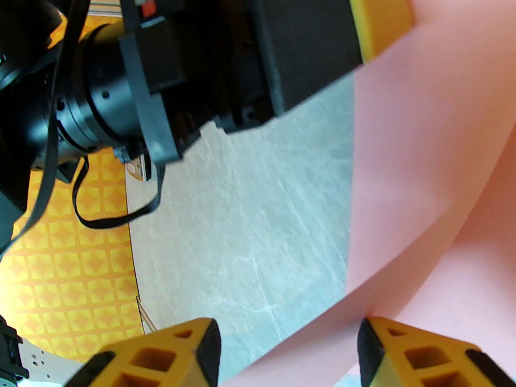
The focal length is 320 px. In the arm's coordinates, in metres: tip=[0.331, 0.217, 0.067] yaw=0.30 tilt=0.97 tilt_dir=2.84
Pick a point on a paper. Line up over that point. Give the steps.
Paper: pixel (439, 102)
Going straight down, the gripper lands at: (399, 274)
Error right in the picture ≈ 0.021 m
Error up in the picture ≈ 0.074 m
Picture right, in the arm's axes = (cos(yaw), sin(yaw)) = (cos(0.30), sin(0.30)) = (0.955, 0.296)
Picture up, in the arm's axes = (-sin(yaw), cos(yaw)) = (-0.296, 0.955)
Move = error right × picture right + error up × picture up = 0.021 × (0.955, 0.296) + 0.074 × (-0.296, 0.955) = (-0.002, 0.077) m
Target = tip + move = (0.331, 0.217) + (-0.002, 0.077) = (0.329, 0.294) m
Length of the move = √((-0.002)² + 0.077²) = 0.077 m
Lined up to begin with (within 0.02 m)? 0.077 ≥ 0.02, so no
